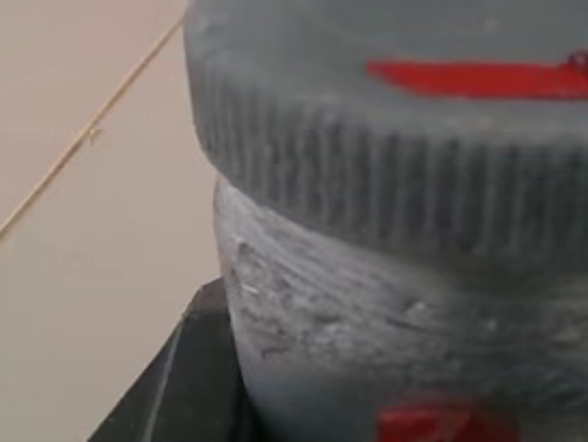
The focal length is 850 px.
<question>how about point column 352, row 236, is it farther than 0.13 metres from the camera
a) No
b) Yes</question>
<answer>a</answer>
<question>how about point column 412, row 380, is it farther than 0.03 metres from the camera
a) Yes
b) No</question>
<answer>a</answer>
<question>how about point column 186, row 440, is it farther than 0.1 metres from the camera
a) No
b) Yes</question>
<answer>a</answer>
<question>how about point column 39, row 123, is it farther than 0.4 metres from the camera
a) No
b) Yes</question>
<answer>b</answer>
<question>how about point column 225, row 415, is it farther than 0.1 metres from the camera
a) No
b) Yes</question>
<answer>a</answer>
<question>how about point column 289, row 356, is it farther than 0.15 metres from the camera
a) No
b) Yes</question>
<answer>a</answer>
